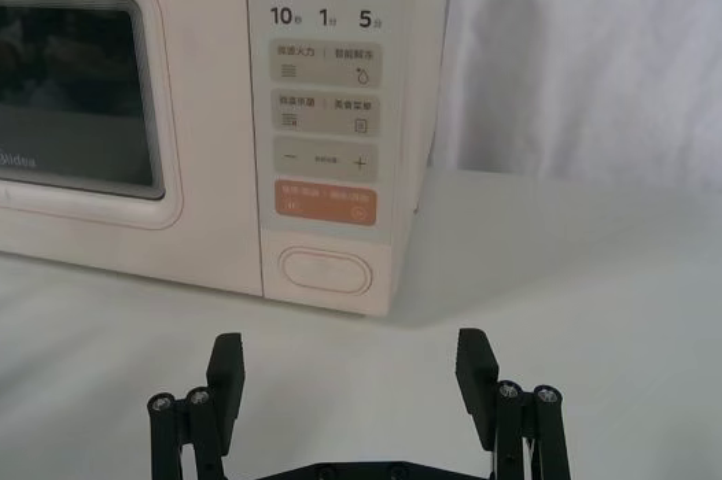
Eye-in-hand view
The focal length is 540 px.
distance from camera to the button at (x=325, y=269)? Approx. 12.7 in.
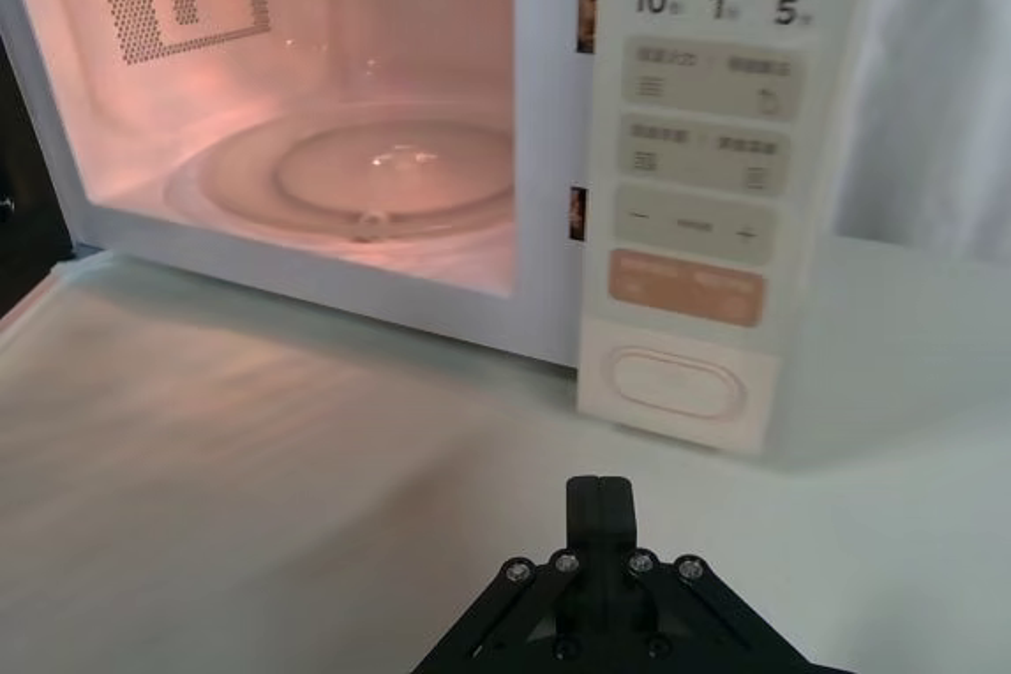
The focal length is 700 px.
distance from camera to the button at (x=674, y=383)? Approx. 11.2 in.
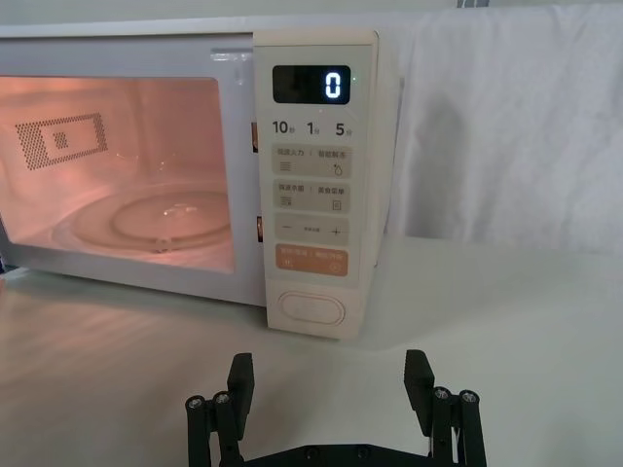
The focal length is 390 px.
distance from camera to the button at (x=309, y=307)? Approx. 12.8 in.
